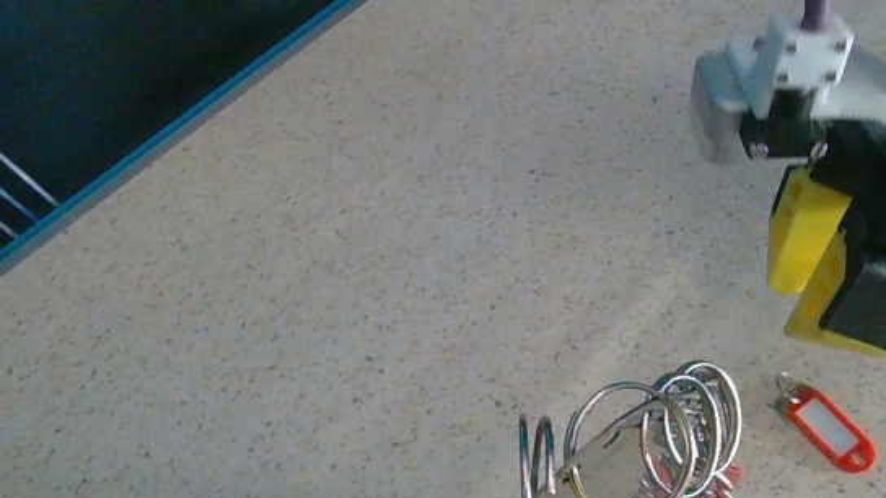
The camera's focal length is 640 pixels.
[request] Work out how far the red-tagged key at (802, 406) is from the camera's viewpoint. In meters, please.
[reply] Roughly 0.331 meters from the viewpoint.
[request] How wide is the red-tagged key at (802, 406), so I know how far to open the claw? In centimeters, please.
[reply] I'd say 2.3 centimeters.
